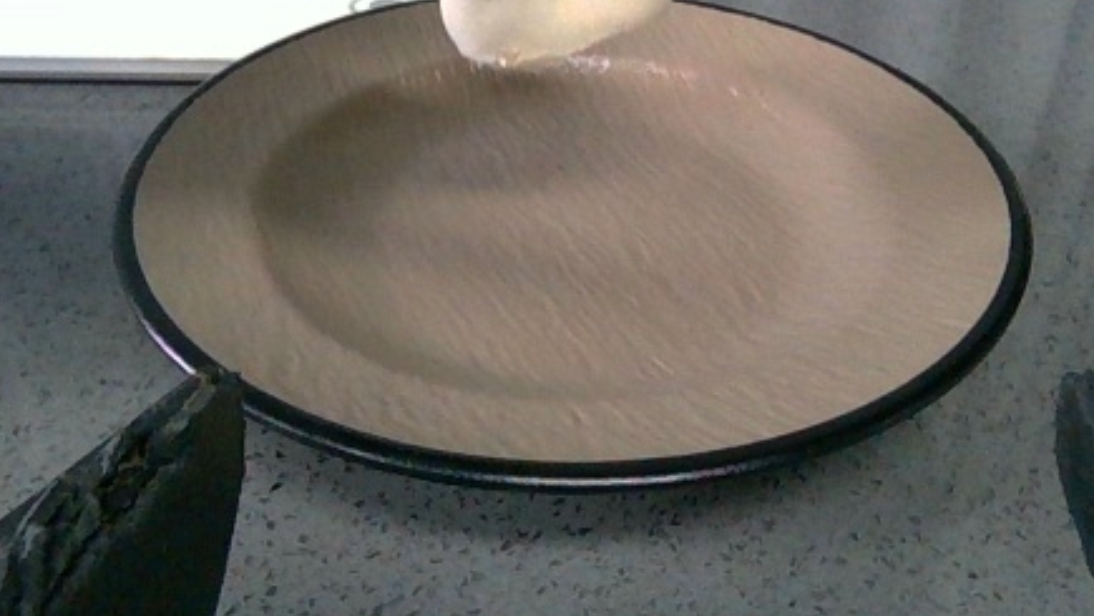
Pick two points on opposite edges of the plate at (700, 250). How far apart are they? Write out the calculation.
Actual span ≈ 20.3 cm
Opposite edges: (119, 245), (1029, 245)
Apparent span = 1029 - 119 = 910 px
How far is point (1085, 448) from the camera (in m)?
0.094
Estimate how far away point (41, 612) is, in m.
0.070
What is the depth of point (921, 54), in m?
0.447
